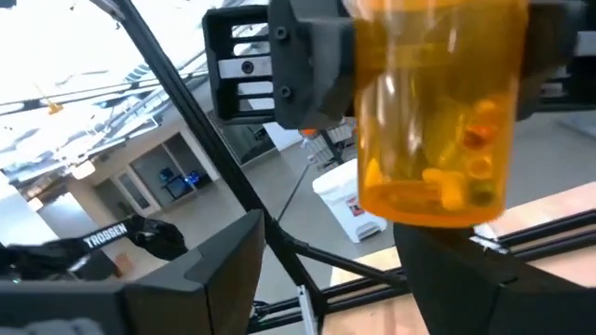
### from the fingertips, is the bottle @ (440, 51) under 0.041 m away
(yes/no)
No.

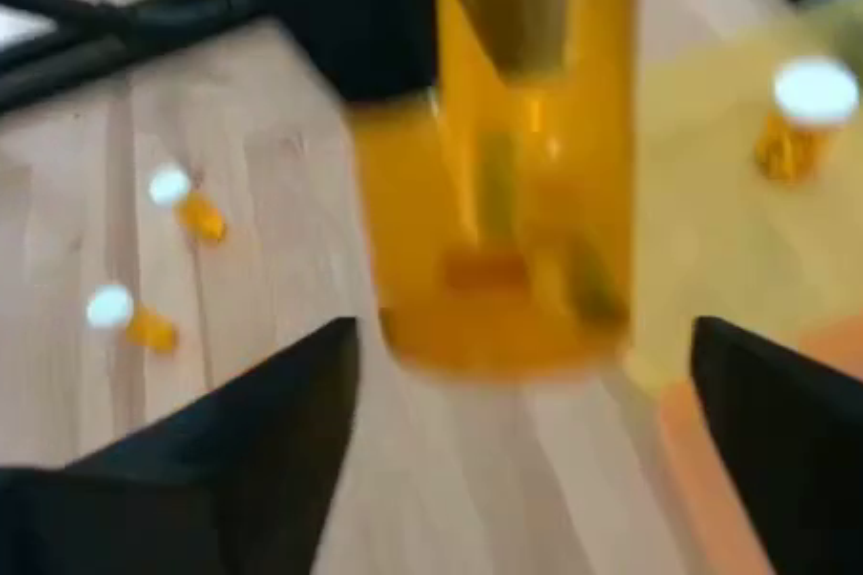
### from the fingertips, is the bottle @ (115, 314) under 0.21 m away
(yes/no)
No.

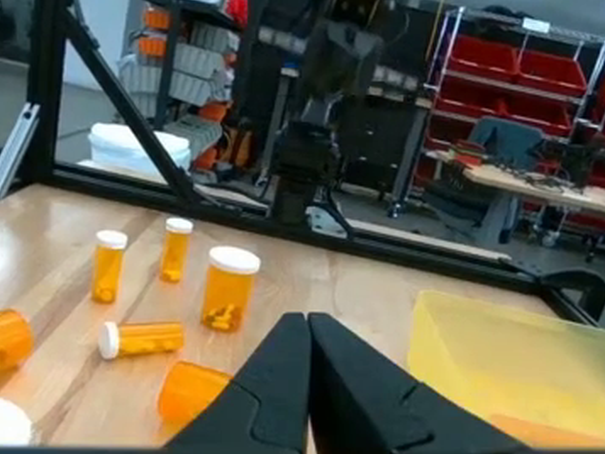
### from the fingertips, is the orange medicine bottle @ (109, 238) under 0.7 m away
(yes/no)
Yes.

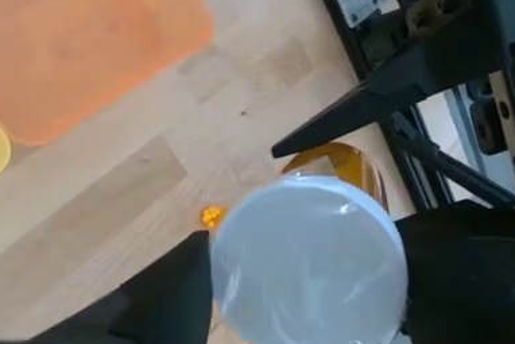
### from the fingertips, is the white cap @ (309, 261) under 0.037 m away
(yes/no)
Yes.

